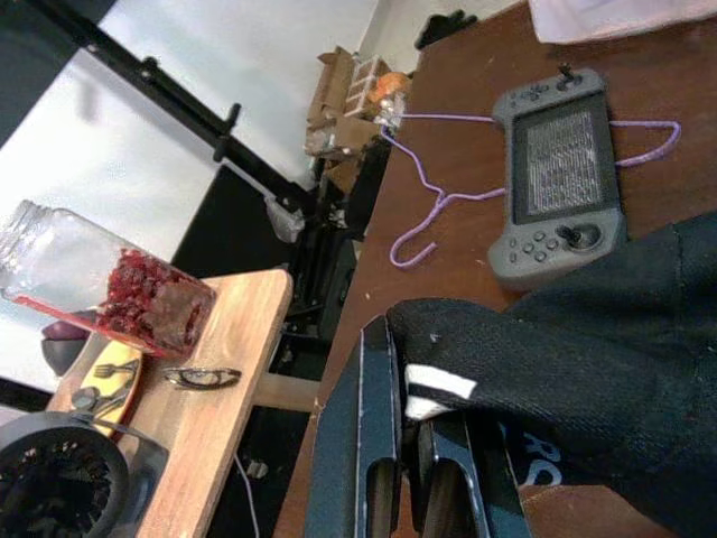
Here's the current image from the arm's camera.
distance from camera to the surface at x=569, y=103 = 40.9 cm
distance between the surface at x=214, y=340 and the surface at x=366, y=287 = 19.7 cm
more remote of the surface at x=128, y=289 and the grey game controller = The surface at x=128, y=289
